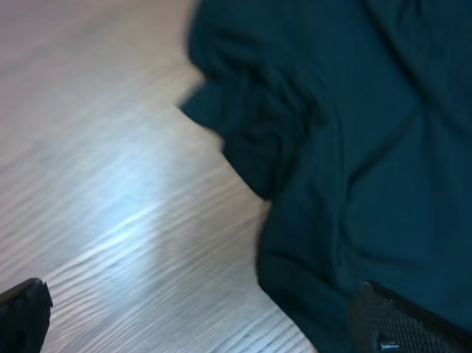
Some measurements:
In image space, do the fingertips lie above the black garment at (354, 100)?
no
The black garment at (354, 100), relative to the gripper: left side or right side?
right
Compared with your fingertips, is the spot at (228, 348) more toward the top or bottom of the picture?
bottom
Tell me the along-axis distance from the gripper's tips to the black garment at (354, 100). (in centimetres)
30.1cm
